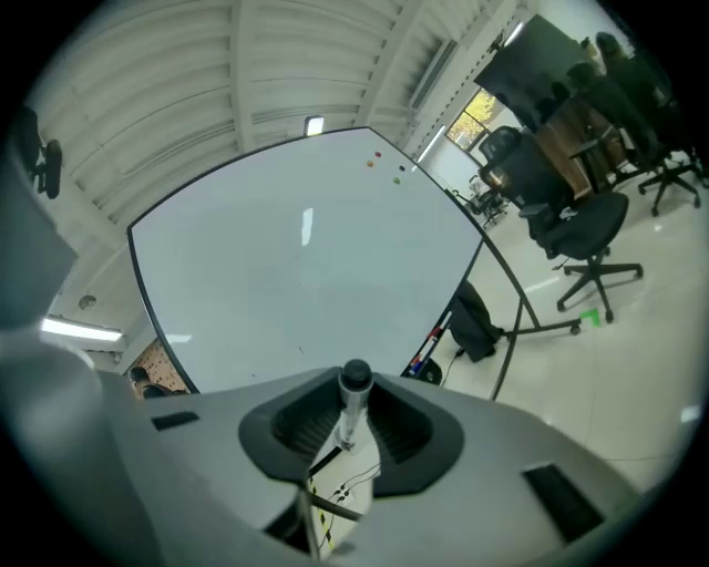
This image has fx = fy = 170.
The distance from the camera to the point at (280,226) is 42.8 cm.
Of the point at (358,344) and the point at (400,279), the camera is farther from the point at (400,279).
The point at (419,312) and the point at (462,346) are 103.4 cm apart.
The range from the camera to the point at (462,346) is 114.4 cm.
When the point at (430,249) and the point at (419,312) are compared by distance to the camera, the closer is the point at (419,312).
